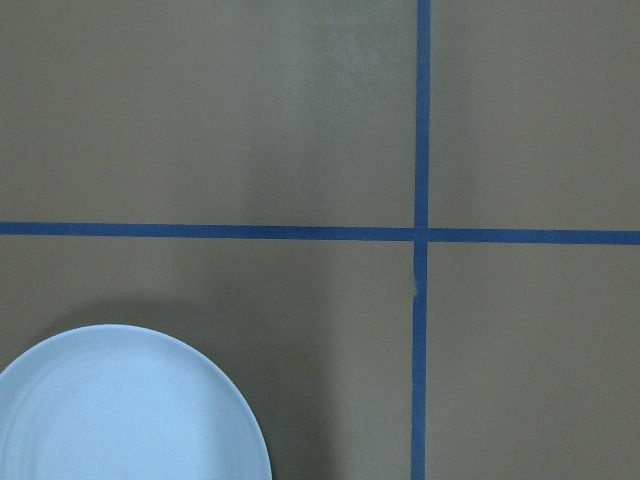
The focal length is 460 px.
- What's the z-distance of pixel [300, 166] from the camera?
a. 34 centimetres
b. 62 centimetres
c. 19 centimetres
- a.
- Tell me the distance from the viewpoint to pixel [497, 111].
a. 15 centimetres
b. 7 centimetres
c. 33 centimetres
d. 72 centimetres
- c.
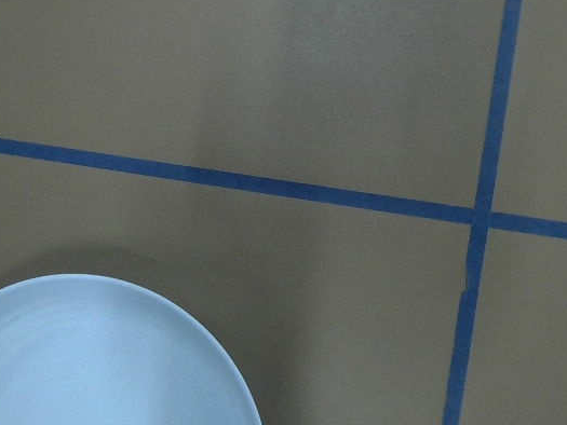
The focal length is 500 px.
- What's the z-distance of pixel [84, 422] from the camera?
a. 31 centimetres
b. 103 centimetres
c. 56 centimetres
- a.
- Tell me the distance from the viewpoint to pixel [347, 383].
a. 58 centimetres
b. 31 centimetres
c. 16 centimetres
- b.
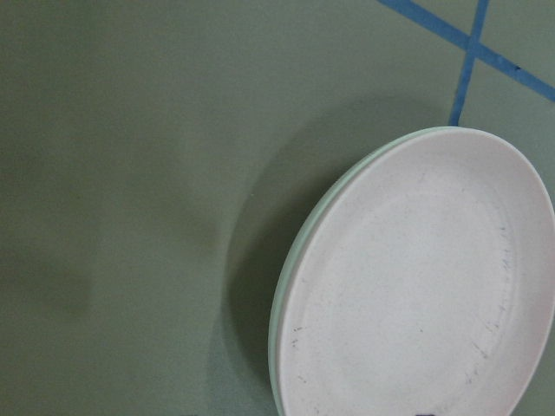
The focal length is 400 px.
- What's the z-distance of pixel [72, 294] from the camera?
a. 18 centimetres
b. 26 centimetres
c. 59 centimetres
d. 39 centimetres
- a.
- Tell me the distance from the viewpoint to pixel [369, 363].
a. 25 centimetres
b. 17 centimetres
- a.
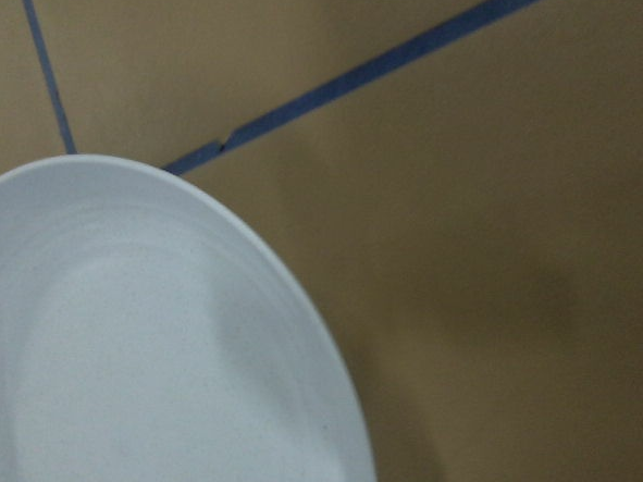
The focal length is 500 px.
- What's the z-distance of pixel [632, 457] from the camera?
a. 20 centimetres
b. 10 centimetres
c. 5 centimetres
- a.
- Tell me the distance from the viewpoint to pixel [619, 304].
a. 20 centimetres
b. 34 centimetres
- a.
